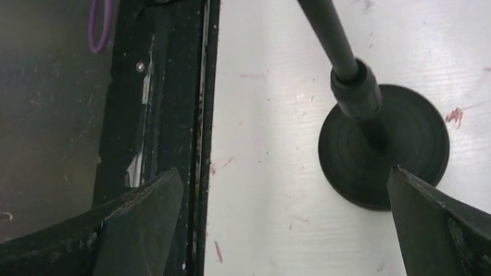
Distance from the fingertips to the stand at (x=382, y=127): 0.153 meters.
